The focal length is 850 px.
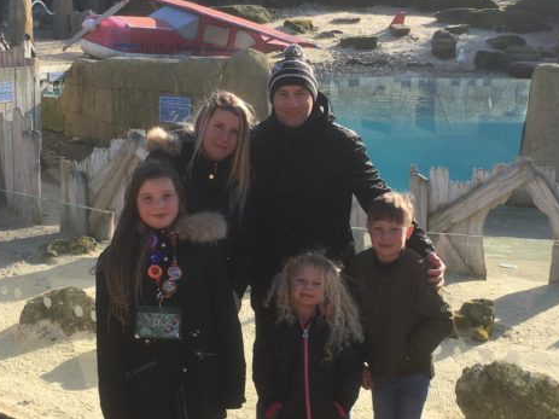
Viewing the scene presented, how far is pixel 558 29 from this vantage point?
2511 cm

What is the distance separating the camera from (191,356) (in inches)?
112

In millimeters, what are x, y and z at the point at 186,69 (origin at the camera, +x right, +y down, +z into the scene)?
(-1099, -1655, 10037)

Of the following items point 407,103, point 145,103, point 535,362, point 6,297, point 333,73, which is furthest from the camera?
point 333,73

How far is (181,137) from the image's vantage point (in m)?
3.24

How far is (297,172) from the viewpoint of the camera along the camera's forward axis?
311cm

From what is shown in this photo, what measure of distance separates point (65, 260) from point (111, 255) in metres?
3.59

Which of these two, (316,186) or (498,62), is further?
(498,62)

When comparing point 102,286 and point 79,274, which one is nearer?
point 102,286

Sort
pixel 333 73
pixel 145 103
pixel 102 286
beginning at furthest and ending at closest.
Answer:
pixel 333 73
pixel 145 103
pixel 102 286

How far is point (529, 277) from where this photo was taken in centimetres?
668

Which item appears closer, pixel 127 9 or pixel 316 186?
pixel 316 186

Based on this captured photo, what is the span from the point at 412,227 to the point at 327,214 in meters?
0.31

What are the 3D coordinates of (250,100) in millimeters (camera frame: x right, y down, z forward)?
(-322, -1207, 9460)

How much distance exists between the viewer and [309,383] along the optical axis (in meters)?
2.86

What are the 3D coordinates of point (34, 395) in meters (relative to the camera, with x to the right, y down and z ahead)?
(-1.17, 0.89, 4.06)

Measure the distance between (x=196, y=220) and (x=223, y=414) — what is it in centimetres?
68

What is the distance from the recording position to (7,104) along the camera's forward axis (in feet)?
29.7

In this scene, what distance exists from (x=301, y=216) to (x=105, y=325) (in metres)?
0.81

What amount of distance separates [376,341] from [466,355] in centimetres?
186

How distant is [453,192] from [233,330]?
11.5 feet

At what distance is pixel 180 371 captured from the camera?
112 inches

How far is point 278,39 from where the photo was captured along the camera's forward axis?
17518 mm
